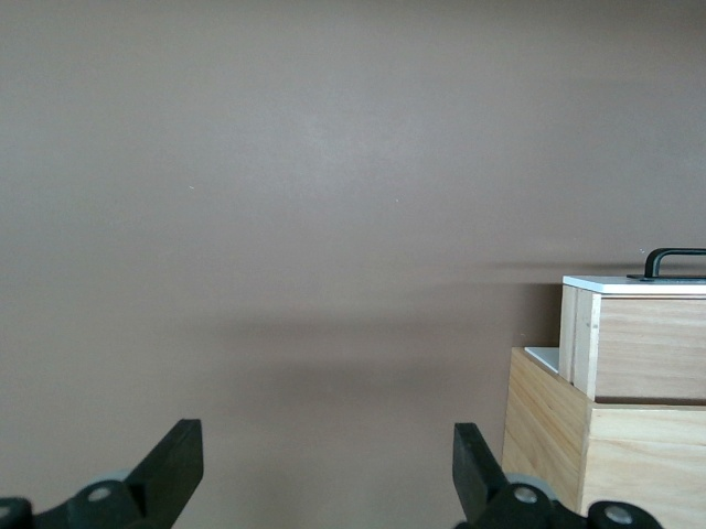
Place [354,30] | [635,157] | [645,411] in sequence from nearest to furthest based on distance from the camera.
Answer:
[645,411], [354,30], [635,157]

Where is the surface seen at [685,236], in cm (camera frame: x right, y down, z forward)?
(47.1, -4.7, 60.7)

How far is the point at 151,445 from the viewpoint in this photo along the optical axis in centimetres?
61.9

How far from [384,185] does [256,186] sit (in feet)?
0.568

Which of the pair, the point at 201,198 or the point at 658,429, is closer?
the point at 658,429

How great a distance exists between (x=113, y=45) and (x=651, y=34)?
0.712m

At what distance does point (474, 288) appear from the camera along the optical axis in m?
0.605

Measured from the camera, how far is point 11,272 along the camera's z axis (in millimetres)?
582

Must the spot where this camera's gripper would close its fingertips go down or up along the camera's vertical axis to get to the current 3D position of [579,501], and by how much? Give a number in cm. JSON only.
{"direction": "down", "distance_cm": 17.0}

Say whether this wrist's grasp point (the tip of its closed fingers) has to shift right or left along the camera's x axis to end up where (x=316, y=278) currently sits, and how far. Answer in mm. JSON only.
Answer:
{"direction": "left", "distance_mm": 46}

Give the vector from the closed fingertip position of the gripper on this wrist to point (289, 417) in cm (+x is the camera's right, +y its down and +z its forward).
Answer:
(-8.7, 15.3, 45.5)

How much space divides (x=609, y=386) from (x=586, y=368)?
0.103ft

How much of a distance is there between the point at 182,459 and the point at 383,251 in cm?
47.6

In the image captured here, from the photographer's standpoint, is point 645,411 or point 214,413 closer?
point 645,411

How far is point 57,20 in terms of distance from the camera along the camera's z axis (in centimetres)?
54.4

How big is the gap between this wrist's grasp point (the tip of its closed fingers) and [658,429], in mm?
402

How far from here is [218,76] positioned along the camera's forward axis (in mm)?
557

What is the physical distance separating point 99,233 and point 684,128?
2.686ft

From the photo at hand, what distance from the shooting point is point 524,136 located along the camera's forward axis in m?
0.581

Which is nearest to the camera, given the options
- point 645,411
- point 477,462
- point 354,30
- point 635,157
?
point 477,462

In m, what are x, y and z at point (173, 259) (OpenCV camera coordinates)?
(-0.251, -0.013, 0.587)

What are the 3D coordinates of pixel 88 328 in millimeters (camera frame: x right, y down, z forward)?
(-375, 84, 595)

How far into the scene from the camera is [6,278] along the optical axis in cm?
58.3

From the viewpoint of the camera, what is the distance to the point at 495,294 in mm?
608

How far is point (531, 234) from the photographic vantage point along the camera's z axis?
1.962 ft

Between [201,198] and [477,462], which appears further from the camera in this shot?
[201,198]

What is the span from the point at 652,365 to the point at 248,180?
1.722 ft
